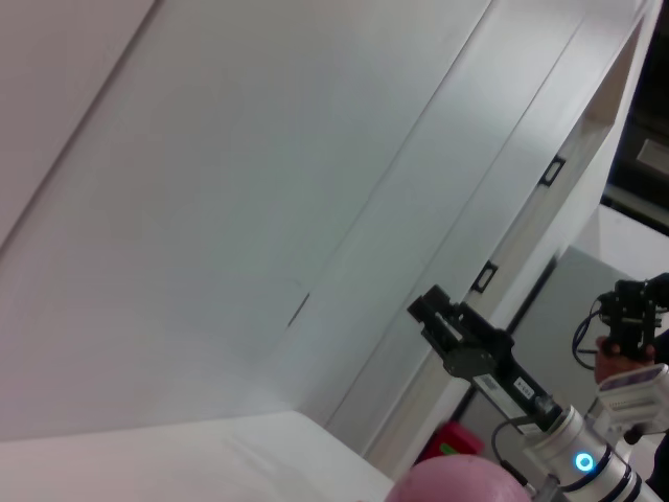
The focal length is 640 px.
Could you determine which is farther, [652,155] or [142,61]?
[652,155]

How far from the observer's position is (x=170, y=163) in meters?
0.433

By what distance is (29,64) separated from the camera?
0.331 m

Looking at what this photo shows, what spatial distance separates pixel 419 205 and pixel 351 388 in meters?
0.340

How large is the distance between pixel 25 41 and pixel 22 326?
0.626 feet

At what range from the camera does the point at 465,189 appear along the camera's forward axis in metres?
0.930

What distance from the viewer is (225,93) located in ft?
1.424

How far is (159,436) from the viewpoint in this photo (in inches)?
23.88

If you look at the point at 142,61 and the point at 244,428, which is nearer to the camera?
the point at 142,61

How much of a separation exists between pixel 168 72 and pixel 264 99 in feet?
0.298

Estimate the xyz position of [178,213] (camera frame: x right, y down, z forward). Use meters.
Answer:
(-0.109, -0.029, 0.465)

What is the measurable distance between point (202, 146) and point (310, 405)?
1.771 feet

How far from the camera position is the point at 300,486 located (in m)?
0.680

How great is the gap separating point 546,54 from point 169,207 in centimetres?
66.0

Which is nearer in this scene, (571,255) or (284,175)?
(284,175)

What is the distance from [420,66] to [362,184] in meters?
0.129

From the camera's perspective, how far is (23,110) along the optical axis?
0.343 m

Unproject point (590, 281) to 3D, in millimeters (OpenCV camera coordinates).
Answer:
(723, 78, 1768)

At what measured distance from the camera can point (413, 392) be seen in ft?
4.578

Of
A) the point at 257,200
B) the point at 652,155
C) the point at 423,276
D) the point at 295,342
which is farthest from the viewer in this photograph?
the point at 652,155

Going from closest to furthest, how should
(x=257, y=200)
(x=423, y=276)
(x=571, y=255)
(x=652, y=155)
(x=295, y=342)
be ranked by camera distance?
(x=257, y=200), (x=295, y=342), (x=423, y=276), (x=571, y=255), (x=652, y=155)

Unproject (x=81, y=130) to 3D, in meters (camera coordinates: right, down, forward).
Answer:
(-0.143, -0.072, 0.373)

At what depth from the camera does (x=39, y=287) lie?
414 millimetres
